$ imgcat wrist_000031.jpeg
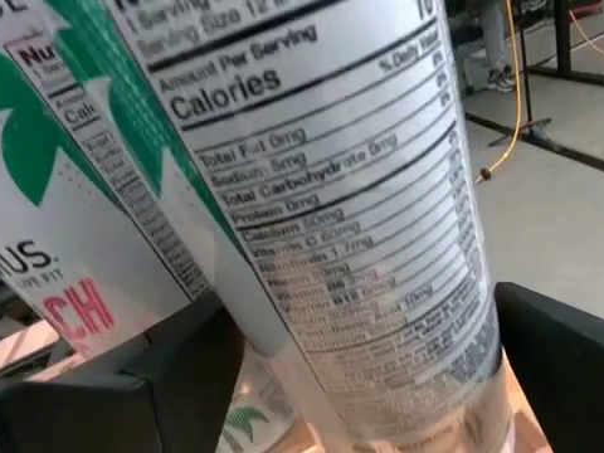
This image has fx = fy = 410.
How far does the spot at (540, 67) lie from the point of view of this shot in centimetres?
275 centimetres

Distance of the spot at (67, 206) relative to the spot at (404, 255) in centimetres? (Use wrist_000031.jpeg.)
7 centimetres

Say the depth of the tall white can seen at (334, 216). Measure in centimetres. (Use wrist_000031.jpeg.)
6 centimetres

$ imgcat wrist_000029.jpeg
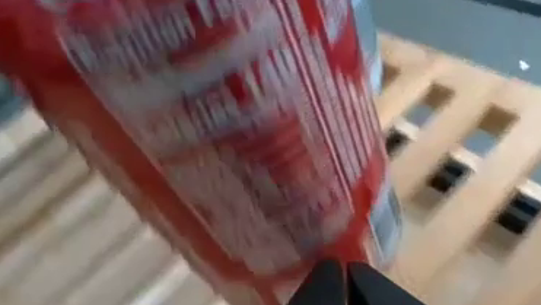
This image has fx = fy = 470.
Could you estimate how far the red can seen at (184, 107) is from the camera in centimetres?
7 centimetres

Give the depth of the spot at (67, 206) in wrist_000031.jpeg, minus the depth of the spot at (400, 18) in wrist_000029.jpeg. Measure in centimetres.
-187 centimetres

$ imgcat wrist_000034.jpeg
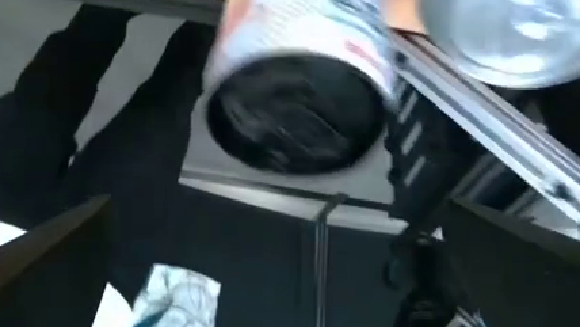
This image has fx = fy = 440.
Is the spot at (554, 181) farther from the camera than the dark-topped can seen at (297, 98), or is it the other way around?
the spot at (554, 181)

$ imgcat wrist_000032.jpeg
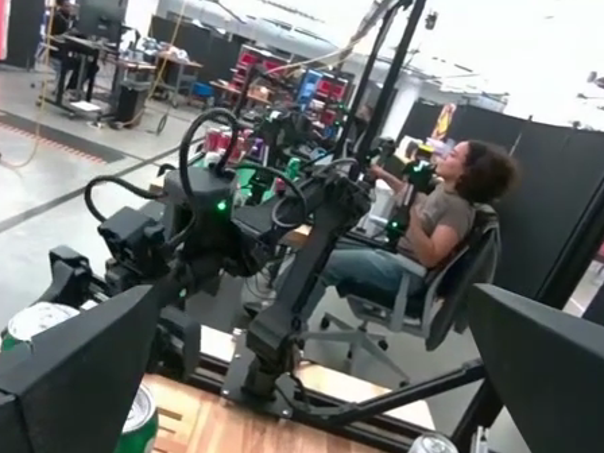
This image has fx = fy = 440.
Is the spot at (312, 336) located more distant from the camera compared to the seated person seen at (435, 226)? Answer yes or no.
yes

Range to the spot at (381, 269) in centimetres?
202 centimetres

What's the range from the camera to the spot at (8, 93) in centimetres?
513 centimetres

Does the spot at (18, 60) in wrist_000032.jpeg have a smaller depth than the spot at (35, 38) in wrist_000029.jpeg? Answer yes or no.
no

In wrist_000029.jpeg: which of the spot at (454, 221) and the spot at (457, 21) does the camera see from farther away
the spot at (457, 21)

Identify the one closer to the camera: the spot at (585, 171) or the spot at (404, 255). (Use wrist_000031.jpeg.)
the spot at (404, 255)

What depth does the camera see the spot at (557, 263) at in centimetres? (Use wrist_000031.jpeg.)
140 centimetres

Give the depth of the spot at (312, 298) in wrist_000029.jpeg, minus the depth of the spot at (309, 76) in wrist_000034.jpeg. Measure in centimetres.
-5 centimetres

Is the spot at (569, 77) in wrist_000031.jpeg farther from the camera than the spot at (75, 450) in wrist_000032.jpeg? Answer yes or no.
yes

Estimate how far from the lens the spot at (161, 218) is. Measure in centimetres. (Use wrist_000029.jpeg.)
10 centimetres

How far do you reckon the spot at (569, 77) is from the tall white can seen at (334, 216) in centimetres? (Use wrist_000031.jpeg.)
319 centimetres

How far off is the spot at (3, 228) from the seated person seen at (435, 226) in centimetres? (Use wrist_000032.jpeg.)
252 centimetres

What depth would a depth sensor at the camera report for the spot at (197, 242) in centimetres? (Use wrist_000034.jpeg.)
157 centimetres

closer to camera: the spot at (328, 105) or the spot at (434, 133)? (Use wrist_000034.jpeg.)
the spot at (328, 105)

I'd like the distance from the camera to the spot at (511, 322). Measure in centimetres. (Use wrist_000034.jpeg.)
9 centimetres

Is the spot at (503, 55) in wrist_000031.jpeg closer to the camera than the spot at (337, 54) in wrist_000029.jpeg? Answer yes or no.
no

